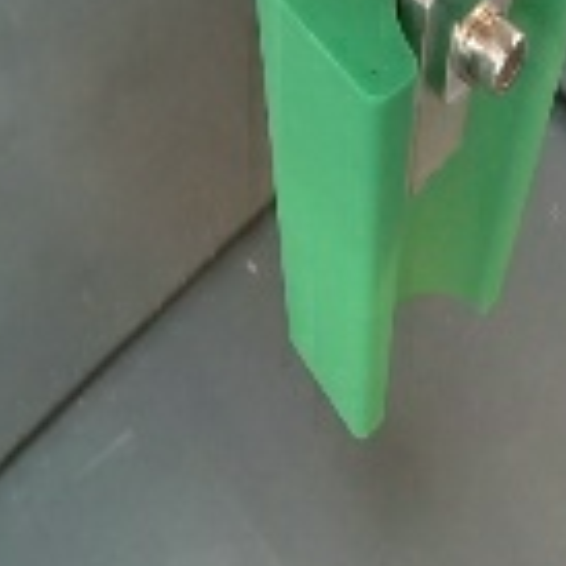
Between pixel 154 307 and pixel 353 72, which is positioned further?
pixel 154 307

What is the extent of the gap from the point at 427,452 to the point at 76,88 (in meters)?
0.20

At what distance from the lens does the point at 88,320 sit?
31.1cm

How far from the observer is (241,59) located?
33.2 centimetres

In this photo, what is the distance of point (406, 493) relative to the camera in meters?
0.28

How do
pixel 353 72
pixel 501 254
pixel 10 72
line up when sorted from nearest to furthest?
pixel 353 72 < pixel 501 254 < pixel 10 72

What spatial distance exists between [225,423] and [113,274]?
0.07 meters

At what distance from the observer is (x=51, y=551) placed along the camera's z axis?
0.29 metres

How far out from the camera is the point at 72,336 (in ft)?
1.01

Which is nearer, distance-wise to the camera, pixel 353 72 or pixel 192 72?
pixel 353 72

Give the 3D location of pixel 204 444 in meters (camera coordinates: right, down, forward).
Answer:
(-0.035, 0.055, 0.301)

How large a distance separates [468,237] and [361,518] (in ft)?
0.42

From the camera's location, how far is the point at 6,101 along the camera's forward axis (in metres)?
0.29

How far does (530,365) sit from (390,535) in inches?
3.57

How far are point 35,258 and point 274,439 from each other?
124mm

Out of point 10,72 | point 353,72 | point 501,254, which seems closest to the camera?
point 353,72

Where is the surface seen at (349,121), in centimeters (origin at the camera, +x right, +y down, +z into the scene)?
(1.2, -2.3, 12.0)

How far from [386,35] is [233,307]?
0.728 feet

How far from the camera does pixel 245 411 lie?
30.6 cm

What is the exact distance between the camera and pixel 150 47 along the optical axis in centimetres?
31.2

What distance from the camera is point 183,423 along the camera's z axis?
30.7cm

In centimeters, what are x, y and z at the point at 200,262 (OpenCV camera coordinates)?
(-4.1, -0.8, 33.2)

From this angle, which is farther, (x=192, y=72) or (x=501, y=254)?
(x=192, y=72)
